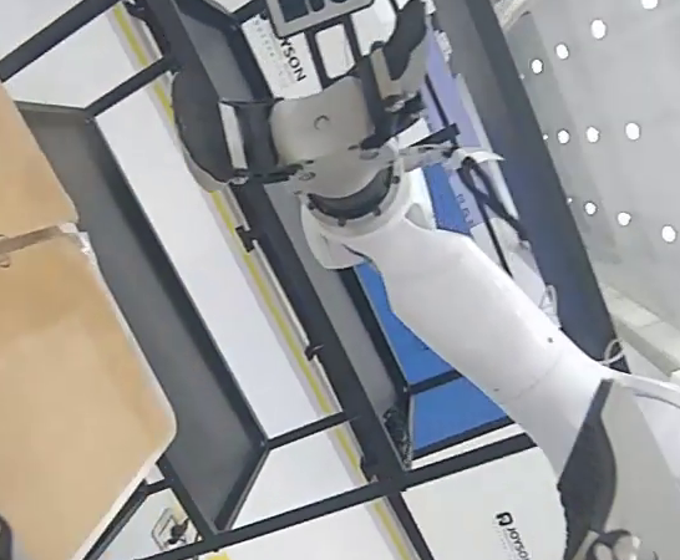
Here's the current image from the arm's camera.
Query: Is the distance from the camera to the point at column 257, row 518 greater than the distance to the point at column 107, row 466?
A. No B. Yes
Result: B. Yes
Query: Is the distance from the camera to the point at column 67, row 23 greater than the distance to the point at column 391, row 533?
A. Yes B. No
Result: B. No
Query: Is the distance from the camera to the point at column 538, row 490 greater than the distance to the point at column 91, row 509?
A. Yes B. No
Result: A. Yes
